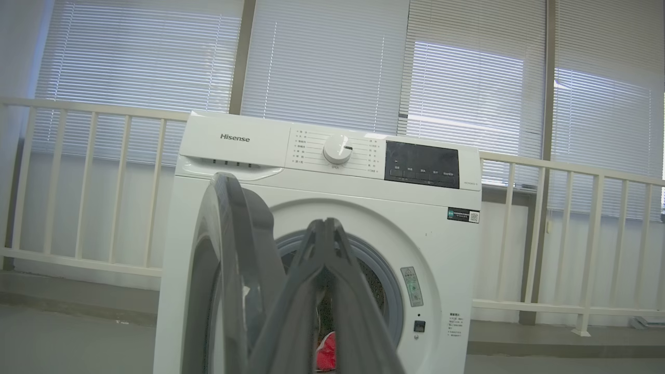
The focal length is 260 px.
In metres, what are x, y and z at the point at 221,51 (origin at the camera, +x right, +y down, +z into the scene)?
(-0.517, -0.613, 1.170)

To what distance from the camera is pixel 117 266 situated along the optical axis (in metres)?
1.093

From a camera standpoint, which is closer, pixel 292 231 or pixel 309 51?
pixel 292 231

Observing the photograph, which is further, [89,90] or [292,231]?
[89,90]

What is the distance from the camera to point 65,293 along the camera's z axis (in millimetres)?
1051

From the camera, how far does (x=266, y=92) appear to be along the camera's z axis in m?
1.185

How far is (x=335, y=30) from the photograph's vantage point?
47.22 inches

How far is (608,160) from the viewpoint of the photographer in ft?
4.025

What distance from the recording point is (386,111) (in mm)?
1208

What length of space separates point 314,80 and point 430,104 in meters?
0.570

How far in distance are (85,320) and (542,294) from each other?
82.73 inches

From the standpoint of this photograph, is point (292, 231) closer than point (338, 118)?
Yes

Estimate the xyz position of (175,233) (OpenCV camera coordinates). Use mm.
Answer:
(-264, 88, 424)

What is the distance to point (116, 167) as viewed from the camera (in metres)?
1.122

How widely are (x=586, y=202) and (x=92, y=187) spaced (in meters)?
2.374

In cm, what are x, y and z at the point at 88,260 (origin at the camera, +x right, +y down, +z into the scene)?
(-108.7, 35.1, 108.6)

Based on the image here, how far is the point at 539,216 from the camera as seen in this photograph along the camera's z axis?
3.897 ft

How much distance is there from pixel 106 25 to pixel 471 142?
184.6cm

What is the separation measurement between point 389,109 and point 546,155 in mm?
805

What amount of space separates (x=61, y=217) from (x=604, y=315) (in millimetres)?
2677

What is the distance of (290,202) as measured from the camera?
1.457 ft
